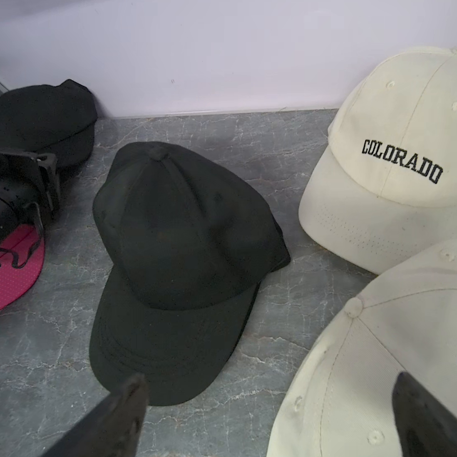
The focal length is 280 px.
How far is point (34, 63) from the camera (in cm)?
49.9
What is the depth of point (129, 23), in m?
0.395
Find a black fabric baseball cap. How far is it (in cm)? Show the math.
Pixel: (187, 227)
Opposite edges: (108, 389), (224, 167)
Size in the image = sqrt((224 - 108)^2 + (389 - 167)^2) = 250 px
True size ≈ 22.6 cm
Depth = focal length * true size / size in the image = 280 * 22.6 / 250 = 25.3 cm
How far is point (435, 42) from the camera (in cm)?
31.4
